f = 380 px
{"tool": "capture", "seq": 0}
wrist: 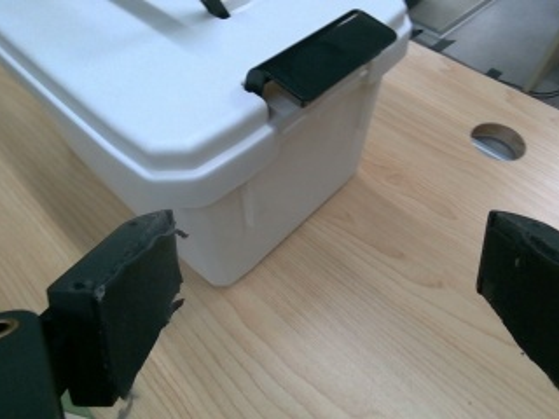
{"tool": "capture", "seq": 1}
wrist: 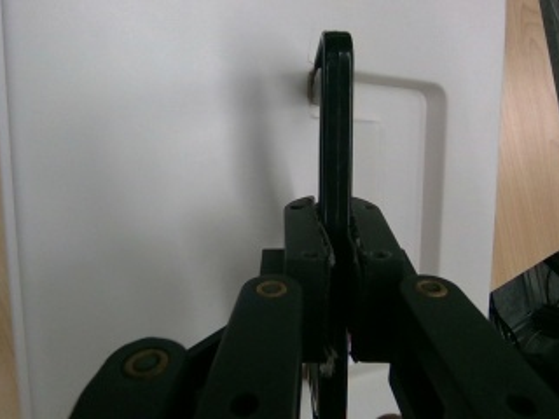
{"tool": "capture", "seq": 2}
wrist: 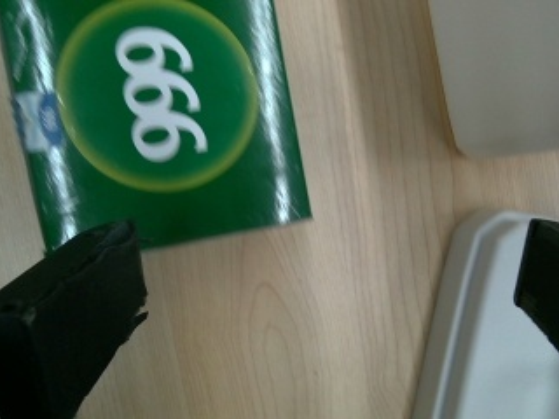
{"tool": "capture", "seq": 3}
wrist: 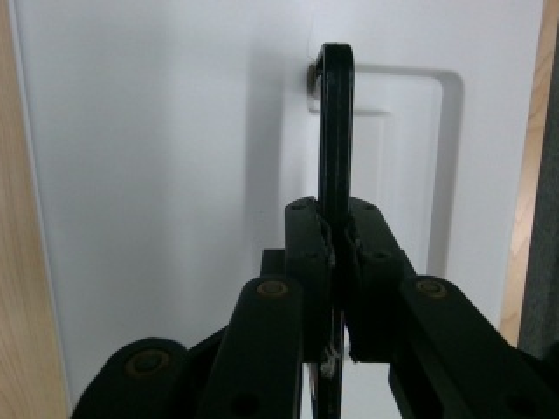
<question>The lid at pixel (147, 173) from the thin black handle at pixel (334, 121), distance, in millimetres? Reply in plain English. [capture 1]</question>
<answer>The lid at pixel (147, 173) and the thin black handle at pixel (334, 121) sit about 121 millimetres from each other.</answer>
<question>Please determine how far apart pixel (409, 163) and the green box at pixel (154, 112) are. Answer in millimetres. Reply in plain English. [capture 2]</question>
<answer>Pixel (409, 163) and the green box at pixel (154, 112) sit about 140 millimetres from each other.</answer>
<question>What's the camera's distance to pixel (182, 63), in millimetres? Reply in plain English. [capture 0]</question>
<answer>In camera coordinates, pixel (182, 63) has a depth of 172 millimetres.</answer>
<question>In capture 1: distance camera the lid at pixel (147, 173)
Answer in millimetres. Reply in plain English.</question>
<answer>Along the camera's viewing axis, the lid at pixel (147, 173) is 184 millimetres out.</answer>
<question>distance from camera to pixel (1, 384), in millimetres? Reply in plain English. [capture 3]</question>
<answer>The estimated depth of pixel (1, 384) from the camera is 277 millimetres.</answer>
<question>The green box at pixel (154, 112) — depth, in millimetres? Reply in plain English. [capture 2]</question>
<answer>Measured from the camera, the green box at pixel (154, 112) is 108 millimetres away.</answer>
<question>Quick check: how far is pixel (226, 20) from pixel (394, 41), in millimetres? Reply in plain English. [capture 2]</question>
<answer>Pixel (226, 20) and pixel (394, 41) are 121 millimetres apart.</answer>
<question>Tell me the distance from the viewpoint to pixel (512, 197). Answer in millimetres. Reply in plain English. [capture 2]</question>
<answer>The camera is separated from pixel (512, 197) by 210 millimetres.</answer>
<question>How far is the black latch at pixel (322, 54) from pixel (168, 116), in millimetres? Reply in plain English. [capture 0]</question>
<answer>Taking depth into account, the black latch at pixel (322, 54) and pixel (168, 116) are 68 millimetres apart.</answer>
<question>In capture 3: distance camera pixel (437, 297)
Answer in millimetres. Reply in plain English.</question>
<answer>Seen from the camera, pixel (437, 297) lies at a depth of 68 millimetres.</answer>
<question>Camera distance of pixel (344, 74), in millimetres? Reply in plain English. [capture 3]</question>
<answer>Measured from the camera, pixel (344, 74) is 87 millimetres away.</answer>
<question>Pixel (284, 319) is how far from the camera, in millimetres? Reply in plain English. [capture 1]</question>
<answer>The camera's distance to pixel (284, 319) comes out to 65 millimetres.</answer>
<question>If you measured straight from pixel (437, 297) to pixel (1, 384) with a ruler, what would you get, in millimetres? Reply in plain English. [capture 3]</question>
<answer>The actual distance between pixel (437, 297) and pixel (1, 384) is close to 326 millimetres.</answer>
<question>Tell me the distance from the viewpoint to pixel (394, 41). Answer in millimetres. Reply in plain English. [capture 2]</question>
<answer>The distance between the lens and pixel (394, 41) is 198 millimetres.</answer>
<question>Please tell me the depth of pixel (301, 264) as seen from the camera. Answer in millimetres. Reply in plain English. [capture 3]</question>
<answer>From where the picture was taken, pixel (301, 264) is about 77 millimetres away.</answer>
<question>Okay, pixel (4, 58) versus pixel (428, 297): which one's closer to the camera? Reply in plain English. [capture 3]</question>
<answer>In the comparison between pixel (4, 58) and pixel (428, 297), the closer to the camera is pixel (428, 297).</answer>
